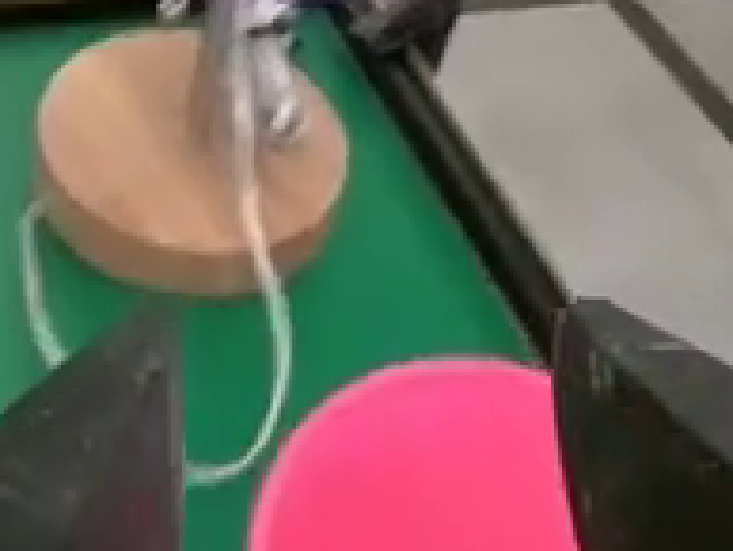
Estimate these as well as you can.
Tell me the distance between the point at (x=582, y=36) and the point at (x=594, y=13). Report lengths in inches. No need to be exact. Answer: 3
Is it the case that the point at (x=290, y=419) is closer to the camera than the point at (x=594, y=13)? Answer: Yep
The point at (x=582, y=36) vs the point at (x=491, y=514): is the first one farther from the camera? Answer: Yep
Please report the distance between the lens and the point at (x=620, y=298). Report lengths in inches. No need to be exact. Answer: 71
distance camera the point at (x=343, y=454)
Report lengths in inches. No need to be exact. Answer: 15
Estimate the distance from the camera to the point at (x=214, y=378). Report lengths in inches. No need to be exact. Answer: 20
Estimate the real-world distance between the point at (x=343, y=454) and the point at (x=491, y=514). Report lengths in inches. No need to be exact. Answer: 3
